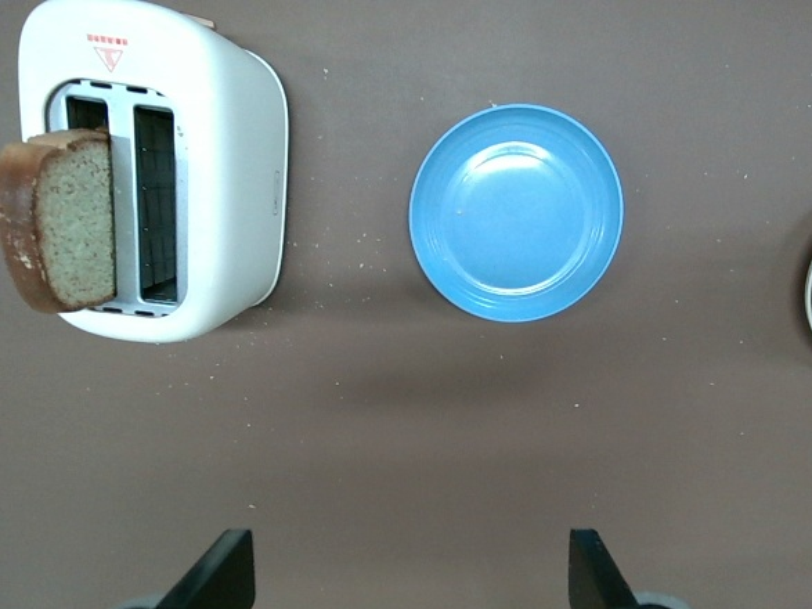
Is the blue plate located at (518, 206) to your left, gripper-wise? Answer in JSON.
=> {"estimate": false}
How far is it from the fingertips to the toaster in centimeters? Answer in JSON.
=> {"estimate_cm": 31.2}
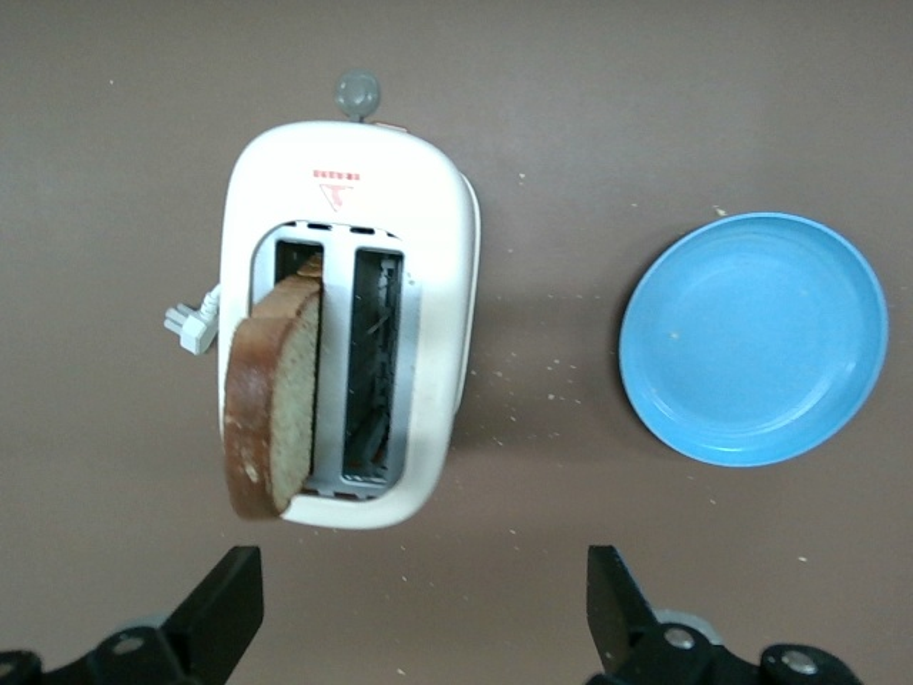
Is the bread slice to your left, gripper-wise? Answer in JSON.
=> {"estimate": true}
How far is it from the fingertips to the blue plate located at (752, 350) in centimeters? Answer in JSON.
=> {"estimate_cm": 37.0}
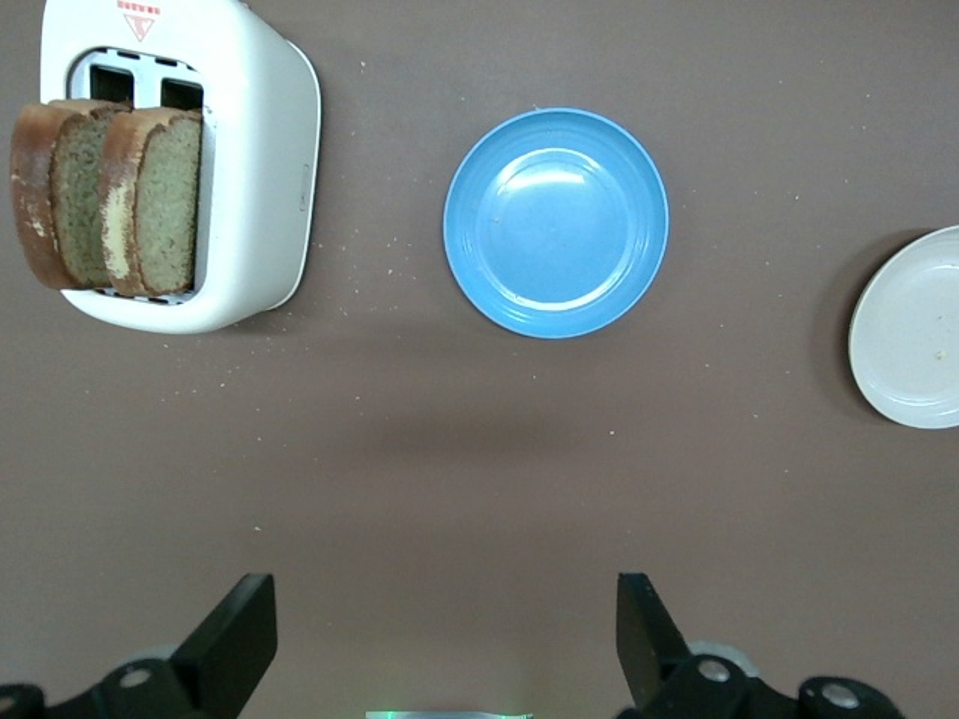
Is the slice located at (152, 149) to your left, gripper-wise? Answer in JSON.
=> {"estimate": true}
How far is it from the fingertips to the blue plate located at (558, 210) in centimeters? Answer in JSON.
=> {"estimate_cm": 41.9}
